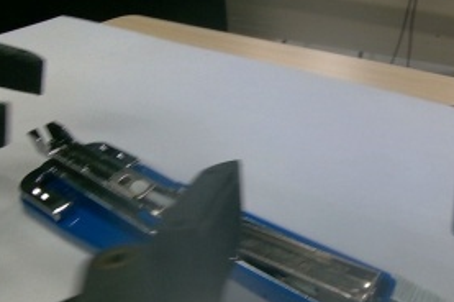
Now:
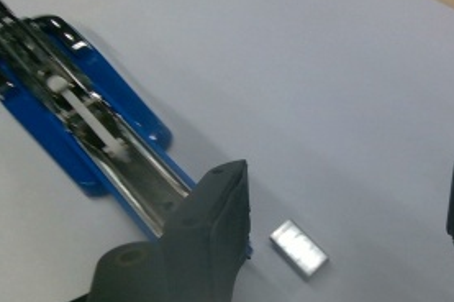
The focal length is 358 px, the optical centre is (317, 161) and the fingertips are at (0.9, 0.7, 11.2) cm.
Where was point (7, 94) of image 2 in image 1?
[65, 213]
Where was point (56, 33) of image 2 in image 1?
[110, 154]
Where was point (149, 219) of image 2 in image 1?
[295, 290]
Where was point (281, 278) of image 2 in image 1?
out of view
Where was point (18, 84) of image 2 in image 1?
[77, 201]
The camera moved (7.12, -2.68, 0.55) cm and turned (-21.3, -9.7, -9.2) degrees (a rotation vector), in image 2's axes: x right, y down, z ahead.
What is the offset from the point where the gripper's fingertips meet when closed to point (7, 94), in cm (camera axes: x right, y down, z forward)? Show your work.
In image 1: (65, 213)
Lens distortion: small
Corrected for the turn = (65, 213) rotated by (21.3, 9.7, 9.2) degrees = (146, 45)
Disparity in x = 146 - 7 = 139 px
Pixels from centre = 146 - 317 = -171 px
Depth = (focal length * move right - pixels from centre * move ahead) / disparity = (358 * 7.12 - (-171) * 0.55) / 139 = (2548.96 - (-94.05)) / 139 = 2643.01 / 139 = 19.0 cm
Right of the camera ≈ -16.7 cm
Down from the camera ≈ -3.6 cm
Offset = (right, down, depth) - fingertips = (-16.7, -3.6, 19.0) - (0.9, 0.7, 11.2) = (-17.6, -4.3, 7.8) cm
Would the fingertips close on that exact spot? no
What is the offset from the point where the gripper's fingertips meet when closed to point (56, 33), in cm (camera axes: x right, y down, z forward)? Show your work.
In image 1: (110, 154)
Lens distortion: small
Corrected for the turn = (110, 154) rotated by (21.3, 9.7, 9.2) degrees = (184, -10)
Disparity in x = 184 - 56 = 128 px
Pixels from centre = 184 - 317 = -133 px
Depth = (focal length * move right - pixels from centre * move ahead) / disparity = (358 * 7.12 - (-133) * 0.55) / 128 = (2548.96 - (-73.15)) / 128 = 2622.11 / 128 = 20.5 cm
Right of the camera ≈ -15.1 cm
Down from the camera ≈ -7.4 cm
Offset = (right, down, depth) - fingertips = (-15.1, -7.4, 20.5) - (0.9, 0.7, 11.2) = (-16.0, -8.1, 9.3) cm
Would the fingertips close on that exact spot? no
